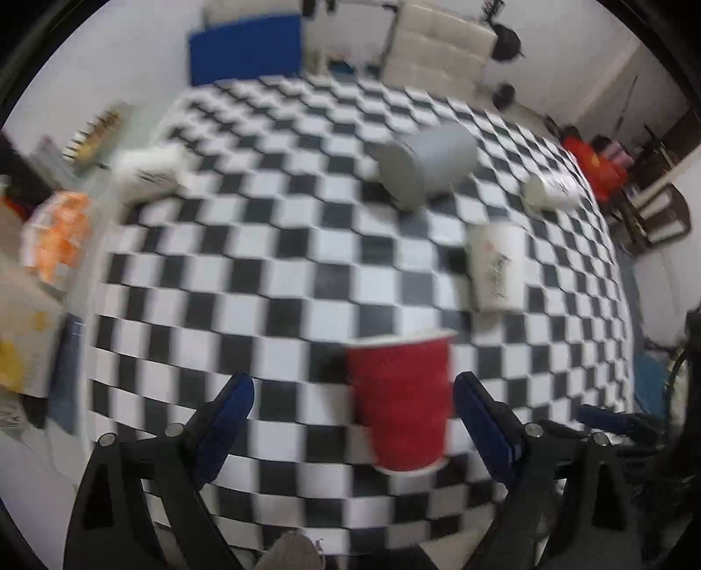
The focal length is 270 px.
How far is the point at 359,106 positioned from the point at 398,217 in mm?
233

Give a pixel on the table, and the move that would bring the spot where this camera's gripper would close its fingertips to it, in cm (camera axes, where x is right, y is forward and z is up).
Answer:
(272, 281), offset (-8.1, 13.7, 5.0)

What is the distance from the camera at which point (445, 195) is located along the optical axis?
0.33 metres

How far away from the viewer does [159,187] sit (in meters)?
0.25

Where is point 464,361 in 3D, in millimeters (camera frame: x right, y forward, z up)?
(124, 274, -71)

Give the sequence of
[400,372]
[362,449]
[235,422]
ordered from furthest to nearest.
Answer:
[362,449] → [400,372] → [235,422]

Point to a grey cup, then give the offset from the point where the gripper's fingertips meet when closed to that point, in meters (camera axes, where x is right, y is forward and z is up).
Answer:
(426, 165), offset (0.081, 0.128, 0.177)

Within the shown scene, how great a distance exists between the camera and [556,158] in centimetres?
44.4

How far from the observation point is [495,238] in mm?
246

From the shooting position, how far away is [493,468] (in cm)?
7.1

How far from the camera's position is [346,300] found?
0.896ft

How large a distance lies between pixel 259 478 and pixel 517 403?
0.30 m

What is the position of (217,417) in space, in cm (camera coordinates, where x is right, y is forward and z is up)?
(-5.0, 8.4, -4.5)

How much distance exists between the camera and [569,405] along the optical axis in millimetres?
279

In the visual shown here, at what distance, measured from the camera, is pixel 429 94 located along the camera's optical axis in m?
0.41

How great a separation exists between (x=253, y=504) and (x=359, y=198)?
0.36m

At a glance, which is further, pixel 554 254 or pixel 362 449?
pixel 554 254

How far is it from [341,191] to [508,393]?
1.045 feet

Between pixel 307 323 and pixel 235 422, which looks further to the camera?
pixel 307 323

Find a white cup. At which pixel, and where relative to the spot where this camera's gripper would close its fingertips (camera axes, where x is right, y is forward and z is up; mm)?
[151,176], offset (-240, 103, 180)

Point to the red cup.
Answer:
[400,397]
